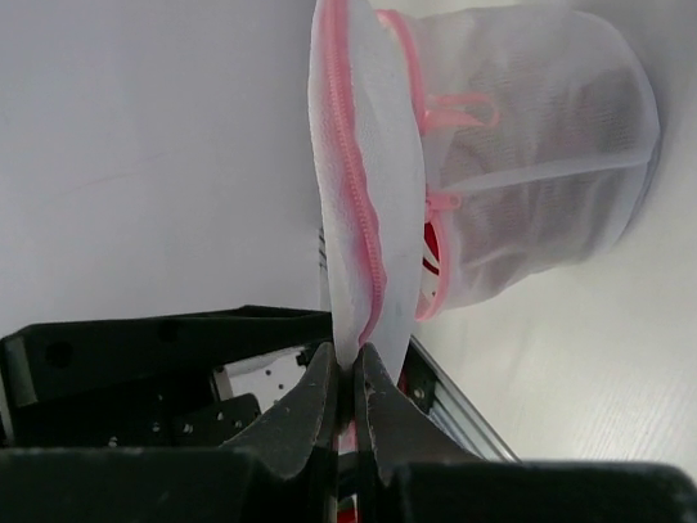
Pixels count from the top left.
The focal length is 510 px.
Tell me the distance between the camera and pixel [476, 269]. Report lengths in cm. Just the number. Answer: 27.4
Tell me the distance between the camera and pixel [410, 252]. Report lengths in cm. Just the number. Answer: 15.6
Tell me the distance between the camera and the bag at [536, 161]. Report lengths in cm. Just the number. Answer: 26.3
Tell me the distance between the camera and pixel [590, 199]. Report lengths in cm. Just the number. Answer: 28.3
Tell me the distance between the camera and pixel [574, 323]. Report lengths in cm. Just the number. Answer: 36.9
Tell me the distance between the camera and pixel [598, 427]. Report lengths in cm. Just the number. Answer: 36.4
